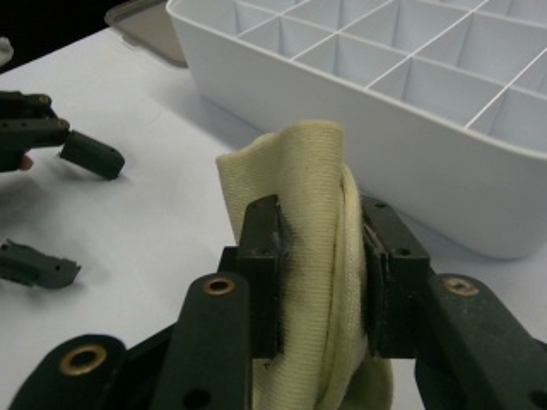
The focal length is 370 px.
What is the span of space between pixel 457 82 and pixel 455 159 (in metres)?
0.087

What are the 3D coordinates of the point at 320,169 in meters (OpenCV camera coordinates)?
(0.011, -0.008, 0.087)

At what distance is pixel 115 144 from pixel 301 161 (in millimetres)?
261

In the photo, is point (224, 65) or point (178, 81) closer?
point (224, 65)

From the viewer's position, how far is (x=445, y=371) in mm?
63

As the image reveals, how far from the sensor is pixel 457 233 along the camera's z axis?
19.3 cm

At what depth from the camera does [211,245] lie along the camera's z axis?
0.228 meters

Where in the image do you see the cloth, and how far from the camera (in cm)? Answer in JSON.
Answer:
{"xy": [318, 257], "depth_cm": 8.2}

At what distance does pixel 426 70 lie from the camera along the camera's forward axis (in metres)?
0.232

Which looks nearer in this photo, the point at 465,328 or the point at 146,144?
the point at 465,328

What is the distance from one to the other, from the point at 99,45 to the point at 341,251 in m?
0.463

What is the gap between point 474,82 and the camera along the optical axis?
215 millimetres

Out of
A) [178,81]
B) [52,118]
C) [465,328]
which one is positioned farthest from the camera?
[178,81]

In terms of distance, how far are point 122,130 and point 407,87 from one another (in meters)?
0.232

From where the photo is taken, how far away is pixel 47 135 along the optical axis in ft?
0.817

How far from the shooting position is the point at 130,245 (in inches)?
9.31

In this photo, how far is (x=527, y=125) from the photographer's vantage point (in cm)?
20.5

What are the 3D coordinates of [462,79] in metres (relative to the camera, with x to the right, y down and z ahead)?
(0.113, -0.075, 0.219)
